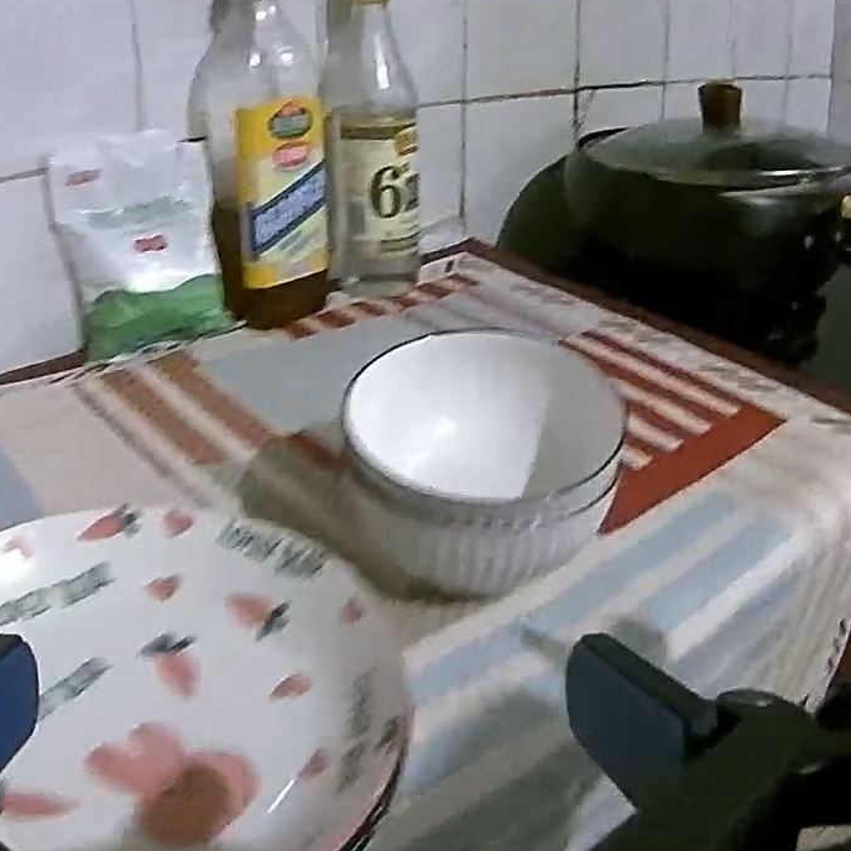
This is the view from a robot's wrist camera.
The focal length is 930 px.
The real width of the bowl at (484, 445) is roughly 11.3 cm.
Checking the bowl at (484, 445) against the patterned plate, the farther from the camera turns out to be the bowl.
